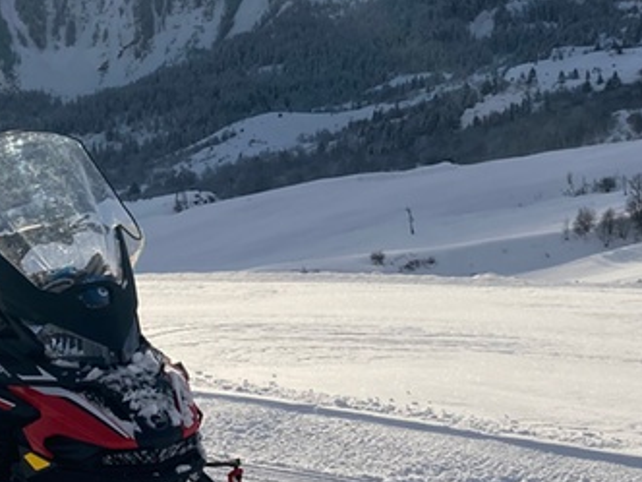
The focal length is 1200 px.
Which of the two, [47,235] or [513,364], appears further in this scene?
[513,364]

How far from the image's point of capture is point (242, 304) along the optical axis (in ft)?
40.2

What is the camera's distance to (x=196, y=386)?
7231mm

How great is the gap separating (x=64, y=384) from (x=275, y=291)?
9.65 m

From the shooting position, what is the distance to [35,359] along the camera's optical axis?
4.12 metres

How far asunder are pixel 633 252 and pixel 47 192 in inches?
672

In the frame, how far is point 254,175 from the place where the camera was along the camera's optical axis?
57.4 m

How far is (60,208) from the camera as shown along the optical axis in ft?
15.0

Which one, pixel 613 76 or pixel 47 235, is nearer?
pixel 47 235

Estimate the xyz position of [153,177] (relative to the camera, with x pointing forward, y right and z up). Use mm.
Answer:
(65942, -9284, 3536)

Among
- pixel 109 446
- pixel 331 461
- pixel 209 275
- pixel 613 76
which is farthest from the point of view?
pixel 613 76

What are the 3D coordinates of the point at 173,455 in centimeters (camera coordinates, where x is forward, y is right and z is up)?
(416, -52, -76)

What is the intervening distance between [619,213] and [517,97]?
38.8 metres

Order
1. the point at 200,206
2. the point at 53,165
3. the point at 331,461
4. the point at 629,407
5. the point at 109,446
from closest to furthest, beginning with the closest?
the point at 109,446
the point at 53,165
the point at 331,461
the point at 629,407
the point at 200,206

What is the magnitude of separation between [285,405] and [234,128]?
71791 millimetres

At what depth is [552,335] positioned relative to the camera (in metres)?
9.86

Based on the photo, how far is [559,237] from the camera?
23.0m

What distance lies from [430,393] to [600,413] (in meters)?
1.05

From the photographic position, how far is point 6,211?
180 inches

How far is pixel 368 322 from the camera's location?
10755mm

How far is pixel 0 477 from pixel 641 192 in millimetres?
22295

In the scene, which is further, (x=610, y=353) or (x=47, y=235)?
(x=610, y=353)

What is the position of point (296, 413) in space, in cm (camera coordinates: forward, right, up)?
(665, -14, -96)
